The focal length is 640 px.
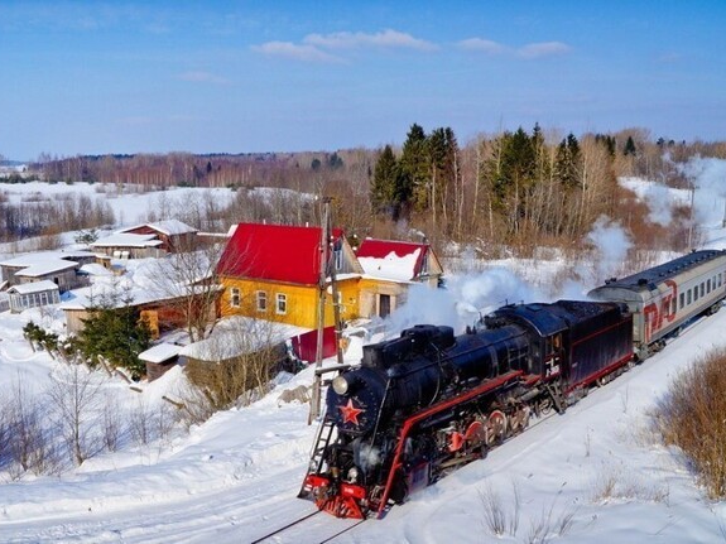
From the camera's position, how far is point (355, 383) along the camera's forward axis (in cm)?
1205

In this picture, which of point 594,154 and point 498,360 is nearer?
point 498,360

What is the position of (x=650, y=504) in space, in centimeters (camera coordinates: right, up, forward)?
(519, -419, 1166)

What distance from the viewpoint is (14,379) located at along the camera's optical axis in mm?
32454

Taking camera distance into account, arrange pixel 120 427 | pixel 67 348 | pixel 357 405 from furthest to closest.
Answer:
pixel 67 348
pixel 120 427
pixel 357 405

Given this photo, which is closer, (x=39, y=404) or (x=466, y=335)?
(x=466, y=335)

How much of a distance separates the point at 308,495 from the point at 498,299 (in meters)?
20.5

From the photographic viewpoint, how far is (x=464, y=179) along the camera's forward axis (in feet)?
209

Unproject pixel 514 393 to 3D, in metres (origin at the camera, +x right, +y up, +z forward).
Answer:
(3.67, -2.94, 15.62)

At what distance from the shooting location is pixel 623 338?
2094cm

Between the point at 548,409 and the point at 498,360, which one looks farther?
the point at 548,409

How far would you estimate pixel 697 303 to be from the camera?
27920 mm

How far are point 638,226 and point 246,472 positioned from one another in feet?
180

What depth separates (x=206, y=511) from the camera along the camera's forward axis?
38.3 ft

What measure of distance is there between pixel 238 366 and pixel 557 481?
518 inches

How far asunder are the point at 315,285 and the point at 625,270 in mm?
20431

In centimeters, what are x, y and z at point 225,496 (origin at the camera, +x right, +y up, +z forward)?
(-267, -436, 1240)

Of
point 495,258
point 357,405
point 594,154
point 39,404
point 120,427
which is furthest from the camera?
point 594,154

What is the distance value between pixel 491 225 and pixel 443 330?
138 feet

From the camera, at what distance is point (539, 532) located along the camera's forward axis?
10.8m

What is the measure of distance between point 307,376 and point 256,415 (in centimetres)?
495

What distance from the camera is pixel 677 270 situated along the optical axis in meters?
26.5

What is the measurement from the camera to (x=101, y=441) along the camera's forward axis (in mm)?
21557
